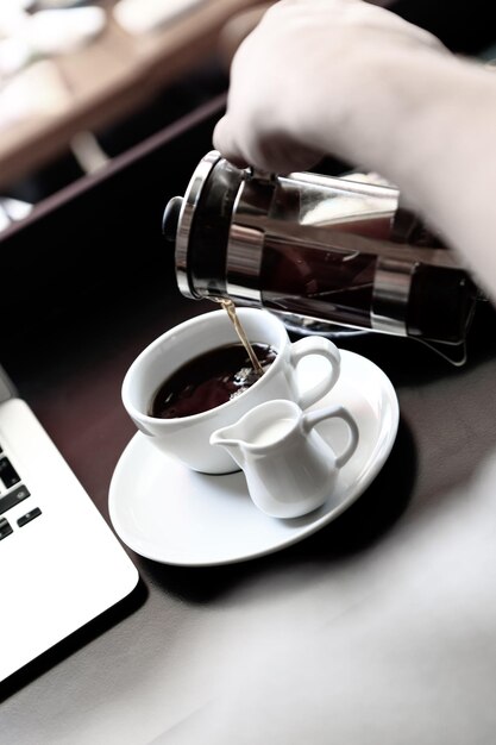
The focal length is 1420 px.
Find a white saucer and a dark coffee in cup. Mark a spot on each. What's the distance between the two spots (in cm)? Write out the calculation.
White saucer: pixel (225, 500), depth: about 79.1 cm
Dark coffee in cup: pixel (209, 381), depth: about 81.8 cm
Offset in the image plane: about 6.7 cm
Depth offset = 81.8 - 79.1 = 2.7 cm
Total distance = sqrt(offset in the image plane^2 + depth offset^2) = sqrt(6.7^2 + 2.7^2) = 7.2 cm
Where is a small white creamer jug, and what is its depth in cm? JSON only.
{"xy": [287, 456], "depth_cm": 73.1}
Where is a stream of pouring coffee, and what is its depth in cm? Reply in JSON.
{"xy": [240, 332], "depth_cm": 80.9}
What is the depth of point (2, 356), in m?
1.006
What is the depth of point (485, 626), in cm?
69.8
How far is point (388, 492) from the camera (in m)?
0.764
